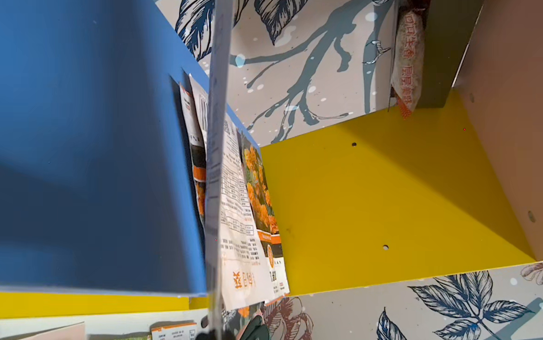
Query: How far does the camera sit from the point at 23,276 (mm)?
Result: 86 millimetres
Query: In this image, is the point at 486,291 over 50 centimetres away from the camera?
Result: yes
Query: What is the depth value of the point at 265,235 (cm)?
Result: 36.5 centimetres
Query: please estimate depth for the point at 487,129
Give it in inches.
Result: 15.2 inches
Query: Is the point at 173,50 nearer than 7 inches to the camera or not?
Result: no
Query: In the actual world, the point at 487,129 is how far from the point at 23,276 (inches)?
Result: 17.1 inches
